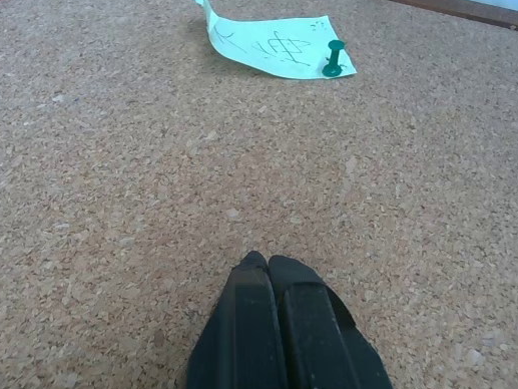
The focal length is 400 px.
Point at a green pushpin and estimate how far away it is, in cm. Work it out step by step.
Pixel: (333, 59)
Opposite edges: (331, 77), (334, 39)
Span in the image = √((334 - 331)² + (77 - 39)²) = 38 px
Actual span ≈ 1.5 cm
Depth = focal length · actual span / span in the image = 400 · 1.5 / 38 = 15.8 cm
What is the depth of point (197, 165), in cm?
13.1
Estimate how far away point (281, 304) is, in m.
0.077
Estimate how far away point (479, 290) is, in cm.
10.8
